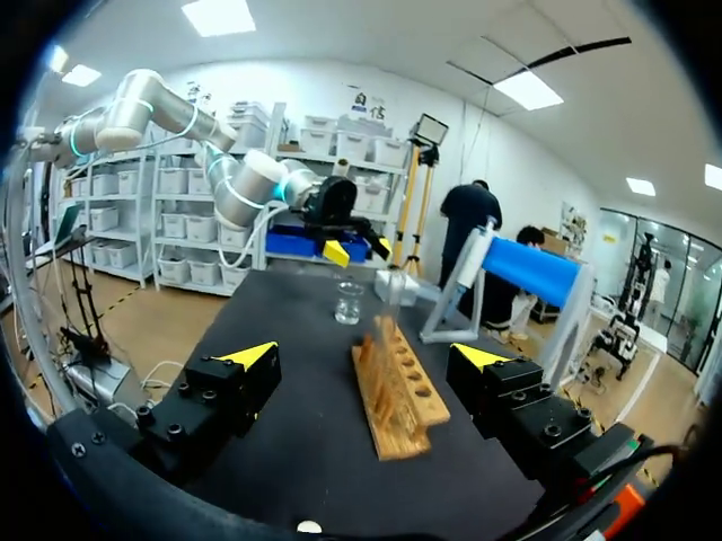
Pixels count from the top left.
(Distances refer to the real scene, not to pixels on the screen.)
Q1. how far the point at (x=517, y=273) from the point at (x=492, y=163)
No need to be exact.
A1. I get 299 centimeters.

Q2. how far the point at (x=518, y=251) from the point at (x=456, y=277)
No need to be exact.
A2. I get 16 centimeters.

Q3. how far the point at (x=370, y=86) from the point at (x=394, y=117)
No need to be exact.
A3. I get 47 centimeters.

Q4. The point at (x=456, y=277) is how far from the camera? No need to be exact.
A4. That's 49 centimeters.

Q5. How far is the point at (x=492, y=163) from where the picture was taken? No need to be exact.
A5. It's 262 centimeters away.

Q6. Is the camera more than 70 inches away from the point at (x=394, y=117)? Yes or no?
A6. Yes

